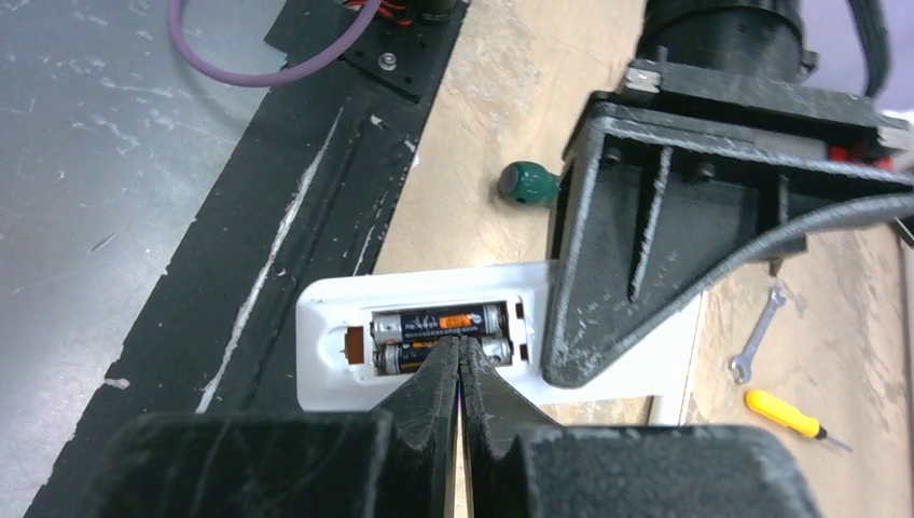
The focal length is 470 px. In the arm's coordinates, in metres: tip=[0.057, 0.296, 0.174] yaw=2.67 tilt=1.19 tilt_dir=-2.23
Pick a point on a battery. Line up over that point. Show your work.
Battery: pixel (468, 321)
Spot straight below the gripper: (351, 386)
Offset right in the image: about 0.004 m
Offset up in the image: about 0.010 m
Image right, in the arm's axes = (cos(yaw), sin(yaw)) = (cos(2.67), sin(2.67)) = (-0.891, 0.454)
Image up, in the arm's axes = (-sin(yaw), cos(yaw)) = (-0.454, -0.891)
Move = offset right * image right + offset up * image up = 0.004 * (-0.891, 0.454) + 0.010 * (-0.454, -0.891) = (-0.008, -0.007) m
Goal = tip + move = (0.057, 0.296) + (-0.008, -0.007) = (0.049, 0.289) m
Distance to move = sqrt((-0.008)^2 + (-0.007)^2) = 0.011 m
Lined up already (within 0.02 m)? 0.011 < 0.02, so yes
